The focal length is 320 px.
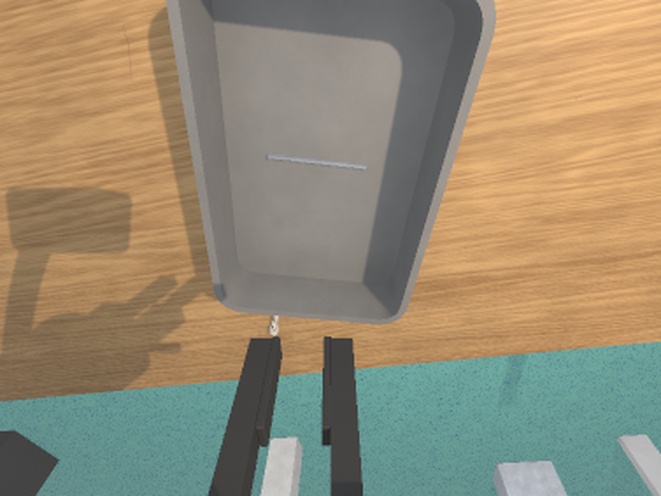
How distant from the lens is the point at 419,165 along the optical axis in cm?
23.2

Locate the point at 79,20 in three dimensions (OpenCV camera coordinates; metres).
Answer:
(-0.146, -0.132, 0.198)

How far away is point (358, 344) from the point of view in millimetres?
344

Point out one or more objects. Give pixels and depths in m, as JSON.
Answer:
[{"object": "tray", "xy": [321, 104], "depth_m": 0.214}]

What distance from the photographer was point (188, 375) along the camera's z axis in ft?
1.266

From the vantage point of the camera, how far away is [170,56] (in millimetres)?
206

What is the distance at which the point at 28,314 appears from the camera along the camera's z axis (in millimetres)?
336

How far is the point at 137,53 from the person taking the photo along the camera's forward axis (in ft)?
0.674

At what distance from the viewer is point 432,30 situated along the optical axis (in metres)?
0.190

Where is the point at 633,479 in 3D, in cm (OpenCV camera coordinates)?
(183.7, 140.6, 183.3)

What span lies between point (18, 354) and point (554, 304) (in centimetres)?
59.0

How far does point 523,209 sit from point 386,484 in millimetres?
2349

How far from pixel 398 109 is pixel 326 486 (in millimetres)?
2469

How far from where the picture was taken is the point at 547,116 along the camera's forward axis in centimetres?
21.5
